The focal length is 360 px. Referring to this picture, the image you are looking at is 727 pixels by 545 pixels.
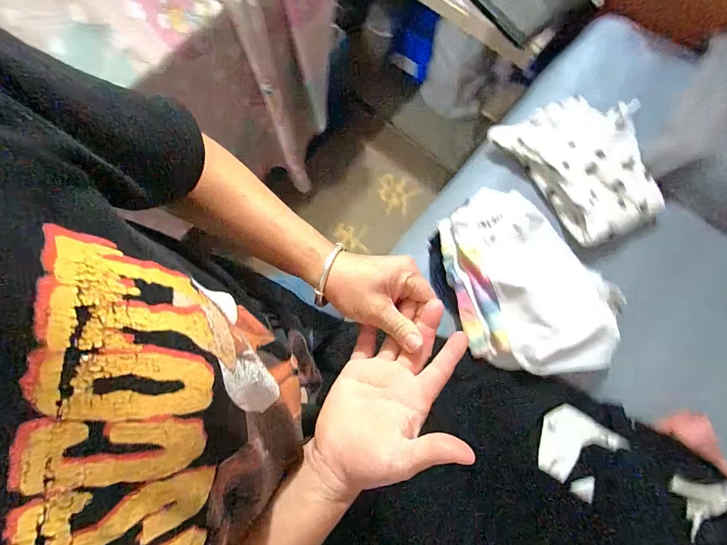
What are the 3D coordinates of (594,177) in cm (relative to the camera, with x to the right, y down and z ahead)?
(44.8, -18.3, 69.2)

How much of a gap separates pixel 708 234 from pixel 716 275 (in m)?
0.08

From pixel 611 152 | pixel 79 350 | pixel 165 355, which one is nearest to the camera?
pixel 79 350

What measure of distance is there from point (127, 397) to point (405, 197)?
1.27 meters

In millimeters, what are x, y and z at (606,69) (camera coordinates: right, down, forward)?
(577, -481, 847)

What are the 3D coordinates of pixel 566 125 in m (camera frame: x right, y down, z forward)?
(0.411, -0.296, 0.723)

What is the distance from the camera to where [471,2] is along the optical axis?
0.85 metres

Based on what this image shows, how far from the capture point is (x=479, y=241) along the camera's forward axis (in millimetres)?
616

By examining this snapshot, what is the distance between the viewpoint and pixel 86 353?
131mm

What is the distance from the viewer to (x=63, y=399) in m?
0.13

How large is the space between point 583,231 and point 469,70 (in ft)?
2.08

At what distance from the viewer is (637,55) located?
0.82 metres

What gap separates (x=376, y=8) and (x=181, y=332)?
1088mm

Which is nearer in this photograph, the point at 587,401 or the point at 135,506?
the point at 135,506

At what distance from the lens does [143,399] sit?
144 mm

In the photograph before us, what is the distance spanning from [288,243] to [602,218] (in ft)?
2.03

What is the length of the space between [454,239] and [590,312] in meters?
0.27

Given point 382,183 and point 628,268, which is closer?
point 628,268

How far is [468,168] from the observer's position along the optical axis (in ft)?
2.62

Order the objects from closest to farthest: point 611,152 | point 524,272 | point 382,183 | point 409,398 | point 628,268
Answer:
point 409,398, point 524,272, point 611,152, point 628,268, point 382,183

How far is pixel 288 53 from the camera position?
0.75m

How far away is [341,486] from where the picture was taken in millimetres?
270

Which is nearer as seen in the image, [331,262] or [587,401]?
[331,262]
